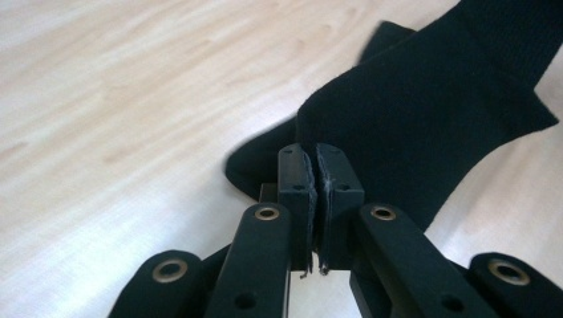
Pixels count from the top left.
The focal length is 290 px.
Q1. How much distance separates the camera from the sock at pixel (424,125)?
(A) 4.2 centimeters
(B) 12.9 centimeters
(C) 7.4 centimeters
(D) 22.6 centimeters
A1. B

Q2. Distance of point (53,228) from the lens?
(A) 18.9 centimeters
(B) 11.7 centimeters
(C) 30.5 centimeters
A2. A

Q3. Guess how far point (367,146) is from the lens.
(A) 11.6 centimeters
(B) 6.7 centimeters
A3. A

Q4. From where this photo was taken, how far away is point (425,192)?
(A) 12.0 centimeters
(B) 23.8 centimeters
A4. A

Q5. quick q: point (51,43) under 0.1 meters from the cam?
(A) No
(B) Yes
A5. A

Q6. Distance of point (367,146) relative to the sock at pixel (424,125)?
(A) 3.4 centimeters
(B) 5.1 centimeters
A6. A

